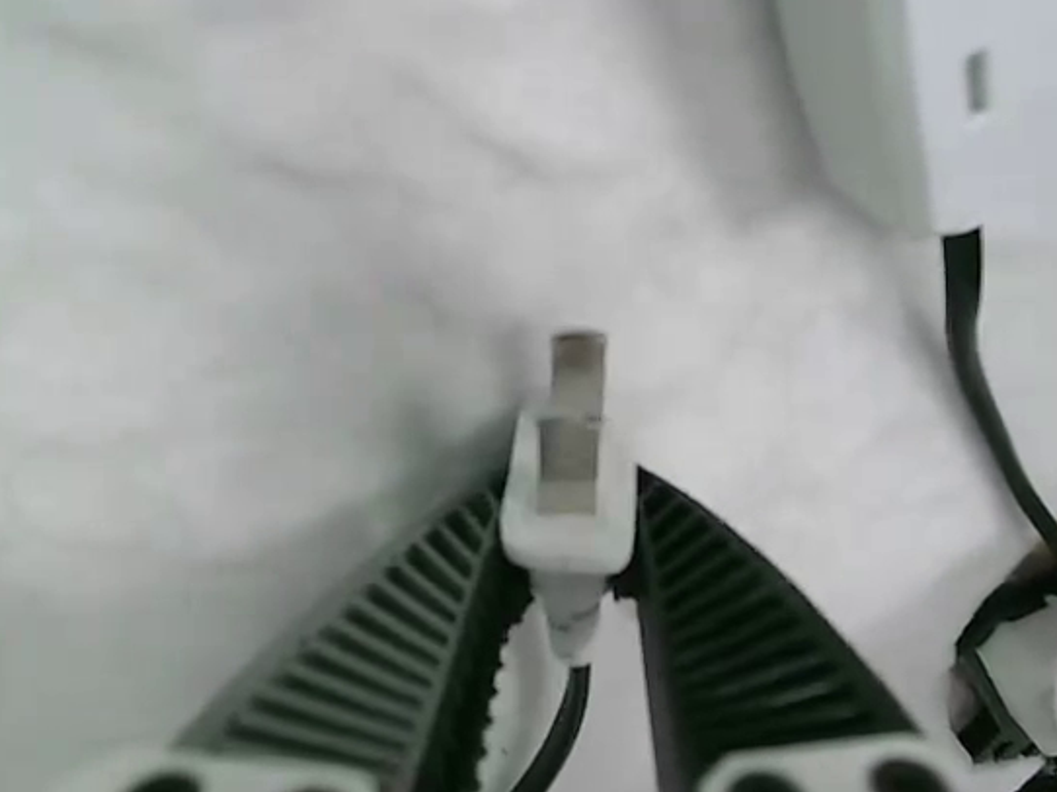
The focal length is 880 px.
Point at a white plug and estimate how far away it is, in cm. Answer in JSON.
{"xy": [566, 517], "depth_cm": 10.1}
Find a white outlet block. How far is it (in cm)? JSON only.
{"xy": [960, 0], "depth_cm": 7.4}
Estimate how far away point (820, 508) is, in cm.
14.6
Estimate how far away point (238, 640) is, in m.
0.112
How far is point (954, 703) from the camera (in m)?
0.216
